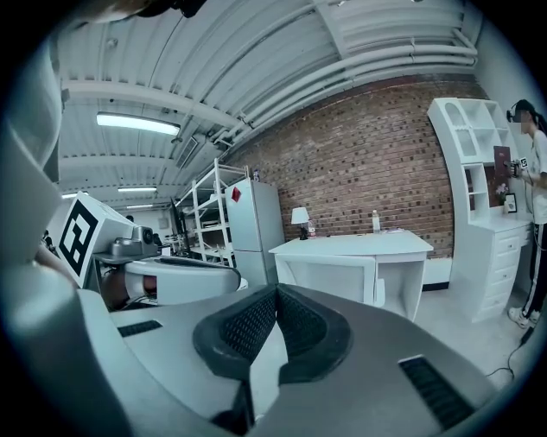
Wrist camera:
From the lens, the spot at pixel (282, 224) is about 186.3 cm away.
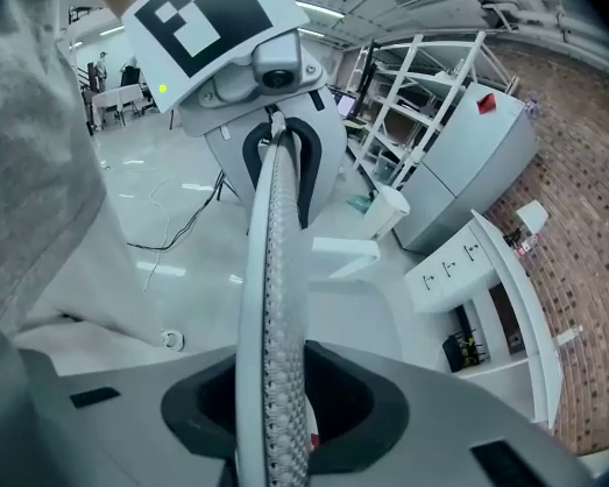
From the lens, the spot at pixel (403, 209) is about 126.3 cm away.
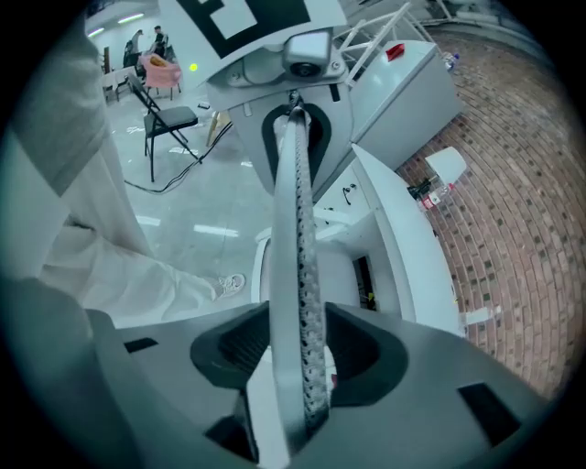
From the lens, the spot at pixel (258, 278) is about 44.6 cm away.
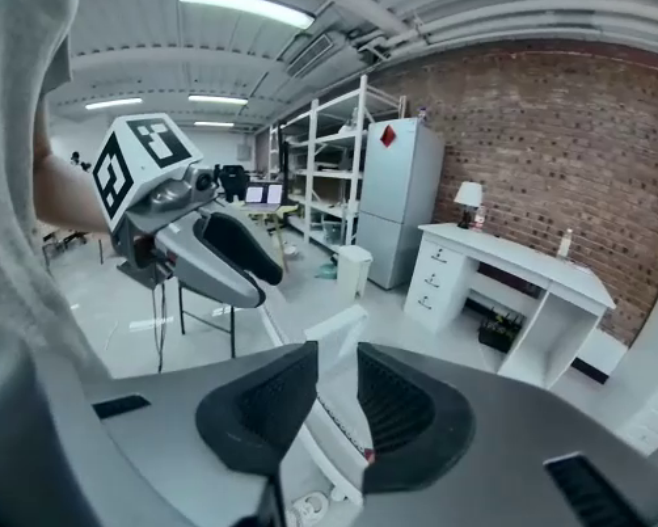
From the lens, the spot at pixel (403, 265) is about 179.4 cm away.
